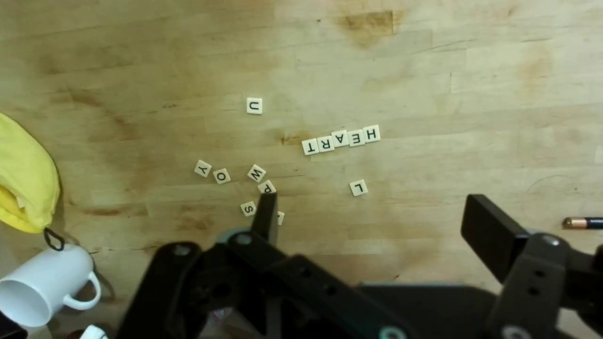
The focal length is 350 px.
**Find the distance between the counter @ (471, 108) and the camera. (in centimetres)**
Depth: 38.6 cm.

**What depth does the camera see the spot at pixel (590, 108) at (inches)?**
The depth is 14.5 in.

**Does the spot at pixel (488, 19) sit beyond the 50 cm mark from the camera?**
No

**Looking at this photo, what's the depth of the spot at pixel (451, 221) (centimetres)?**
That's 43.8 cm.

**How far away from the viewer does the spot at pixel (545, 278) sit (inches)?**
It's about 3.5 in away.

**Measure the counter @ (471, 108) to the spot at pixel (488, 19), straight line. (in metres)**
It comes to 0.091 m.

